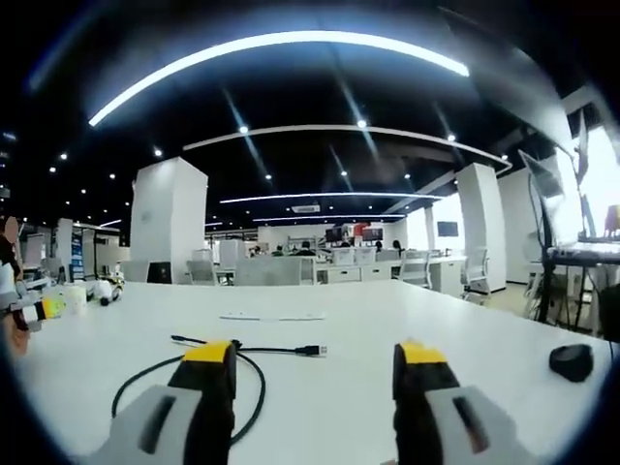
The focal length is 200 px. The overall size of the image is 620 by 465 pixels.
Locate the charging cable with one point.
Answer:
[262,381]

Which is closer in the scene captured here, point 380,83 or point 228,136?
point 380,83

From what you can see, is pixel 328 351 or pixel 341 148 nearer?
pixel 328 351

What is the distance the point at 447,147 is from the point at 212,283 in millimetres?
4676

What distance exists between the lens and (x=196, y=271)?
2.46m

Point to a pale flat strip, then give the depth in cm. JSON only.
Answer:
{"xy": [271, 316], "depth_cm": 54.1}

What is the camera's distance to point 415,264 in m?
2.45

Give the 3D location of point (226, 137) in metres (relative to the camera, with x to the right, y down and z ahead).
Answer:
(-1.279, -1.624, 2.505)

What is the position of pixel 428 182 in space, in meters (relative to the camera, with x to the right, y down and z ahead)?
(3.179, -1.766, 4.761)

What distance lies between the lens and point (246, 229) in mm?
5526

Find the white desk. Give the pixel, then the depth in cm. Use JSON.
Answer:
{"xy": [329, 387], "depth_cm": 21.5}

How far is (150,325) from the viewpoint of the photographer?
379mm

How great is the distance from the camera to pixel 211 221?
5.38 metres

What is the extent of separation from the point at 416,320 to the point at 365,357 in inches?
8.56

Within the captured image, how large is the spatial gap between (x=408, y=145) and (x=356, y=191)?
2164mm

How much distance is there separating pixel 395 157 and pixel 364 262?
8.089 ft

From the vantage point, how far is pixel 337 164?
411.3 cm

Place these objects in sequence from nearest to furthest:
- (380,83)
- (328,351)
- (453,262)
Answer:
(328,351) < (380,83) < (453,262)

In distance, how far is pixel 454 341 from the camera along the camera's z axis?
0.28m

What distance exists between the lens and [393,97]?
2.08 metres
